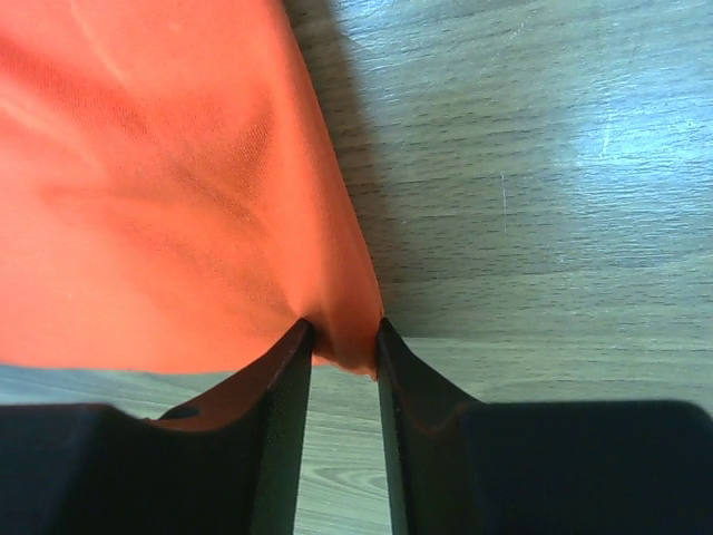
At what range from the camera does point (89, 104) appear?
0.388 feet

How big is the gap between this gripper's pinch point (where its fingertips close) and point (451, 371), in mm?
42

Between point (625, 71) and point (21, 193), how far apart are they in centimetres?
18.0

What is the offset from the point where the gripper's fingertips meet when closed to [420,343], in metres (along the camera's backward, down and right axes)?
(-0.001, 0.006, 0.027)

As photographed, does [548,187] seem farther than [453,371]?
No

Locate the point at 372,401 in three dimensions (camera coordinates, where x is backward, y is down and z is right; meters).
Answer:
(-0.175, 0.053, 0.005)

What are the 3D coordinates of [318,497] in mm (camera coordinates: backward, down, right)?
(-239, 125, -23)

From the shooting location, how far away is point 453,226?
0.12 metres

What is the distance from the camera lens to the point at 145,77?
0.11 metres

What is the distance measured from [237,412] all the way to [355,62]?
81 mm

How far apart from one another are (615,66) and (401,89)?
45 mm

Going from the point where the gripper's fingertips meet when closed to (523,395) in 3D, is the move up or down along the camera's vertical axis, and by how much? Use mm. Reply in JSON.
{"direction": "down", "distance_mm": 24}

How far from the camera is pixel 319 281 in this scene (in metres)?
0.13

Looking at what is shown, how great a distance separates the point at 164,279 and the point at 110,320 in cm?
4.4

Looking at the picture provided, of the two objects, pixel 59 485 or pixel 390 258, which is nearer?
pixel 59 485

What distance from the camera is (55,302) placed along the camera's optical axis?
180 millimetres

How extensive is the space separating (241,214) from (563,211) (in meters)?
0.09

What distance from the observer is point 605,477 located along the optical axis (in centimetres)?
3.0

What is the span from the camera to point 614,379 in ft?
0.45

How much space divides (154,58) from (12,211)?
9.4 cm

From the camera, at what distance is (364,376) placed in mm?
168

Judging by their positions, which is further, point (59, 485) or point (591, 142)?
point (591, 142)

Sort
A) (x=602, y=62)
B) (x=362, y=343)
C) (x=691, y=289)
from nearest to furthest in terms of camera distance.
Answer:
(x=602, y=62) → (x=691, y=289) → (x=362, y=343)

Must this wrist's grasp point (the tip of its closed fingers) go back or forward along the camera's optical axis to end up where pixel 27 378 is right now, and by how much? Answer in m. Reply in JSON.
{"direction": "forward", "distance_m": 0.105}

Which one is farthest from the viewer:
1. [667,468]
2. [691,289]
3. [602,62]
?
[691,289]

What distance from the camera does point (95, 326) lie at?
0.597 ft

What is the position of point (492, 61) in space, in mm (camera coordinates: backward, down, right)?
(-95, -45, 29)
